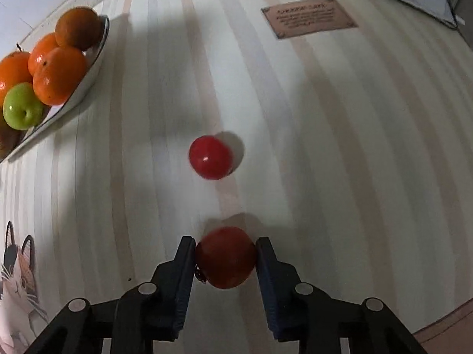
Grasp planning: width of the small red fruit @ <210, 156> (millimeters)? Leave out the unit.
27

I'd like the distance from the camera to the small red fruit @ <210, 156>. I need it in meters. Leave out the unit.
0.130

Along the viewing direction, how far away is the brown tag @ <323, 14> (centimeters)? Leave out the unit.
15.5

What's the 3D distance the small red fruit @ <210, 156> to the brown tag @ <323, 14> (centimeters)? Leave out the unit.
16.4

